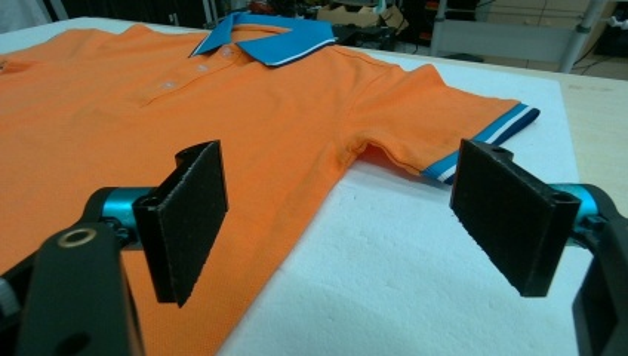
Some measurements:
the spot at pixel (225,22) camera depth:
0.44 m
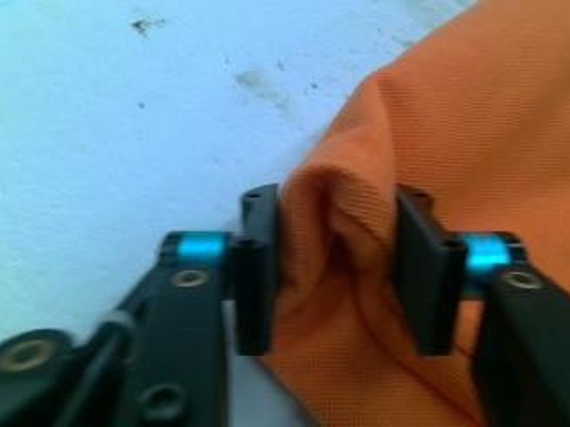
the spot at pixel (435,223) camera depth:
0.08 m
